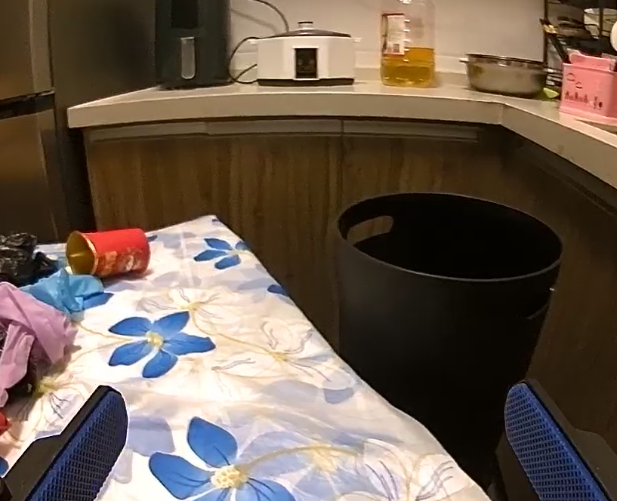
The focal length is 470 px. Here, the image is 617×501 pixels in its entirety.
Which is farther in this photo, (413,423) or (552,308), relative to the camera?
(552,308)

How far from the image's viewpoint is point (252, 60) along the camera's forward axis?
4.447 feet

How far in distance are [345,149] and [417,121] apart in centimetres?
16.5

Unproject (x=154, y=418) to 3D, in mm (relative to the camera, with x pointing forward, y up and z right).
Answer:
(293, -116, -108)

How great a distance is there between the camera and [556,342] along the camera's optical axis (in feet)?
2.145

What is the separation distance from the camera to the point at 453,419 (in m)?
0.394

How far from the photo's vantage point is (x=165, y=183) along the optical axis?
3.355 ft

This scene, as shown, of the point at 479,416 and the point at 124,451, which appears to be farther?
the point at 479,416

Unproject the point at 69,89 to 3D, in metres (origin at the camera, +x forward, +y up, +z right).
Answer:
(0.946, 0.388, -0.574)

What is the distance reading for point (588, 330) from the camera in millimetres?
546

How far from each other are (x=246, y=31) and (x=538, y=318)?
132.8 centimetres

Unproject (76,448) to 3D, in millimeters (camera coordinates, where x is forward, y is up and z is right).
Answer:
(81, -41, -49)

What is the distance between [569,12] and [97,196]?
1.530 metres

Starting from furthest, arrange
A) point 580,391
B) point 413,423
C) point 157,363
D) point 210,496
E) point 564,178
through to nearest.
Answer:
point 564,178 > point 580,391 > point 157,363 > point 413,423 > point 210,496

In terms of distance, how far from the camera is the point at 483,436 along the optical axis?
42.3 centimetres

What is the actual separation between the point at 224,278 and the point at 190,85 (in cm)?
86.3

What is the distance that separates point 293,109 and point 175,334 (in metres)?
0.653

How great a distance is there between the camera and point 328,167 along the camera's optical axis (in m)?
0.982

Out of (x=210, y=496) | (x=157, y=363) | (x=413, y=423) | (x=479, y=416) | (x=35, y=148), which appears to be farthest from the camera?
(x=35, y=148)

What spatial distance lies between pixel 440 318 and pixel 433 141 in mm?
682

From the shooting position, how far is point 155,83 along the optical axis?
1.426 metres

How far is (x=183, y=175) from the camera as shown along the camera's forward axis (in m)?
1.012

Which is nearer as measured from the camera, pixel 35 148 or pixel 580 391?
pixel 580 391
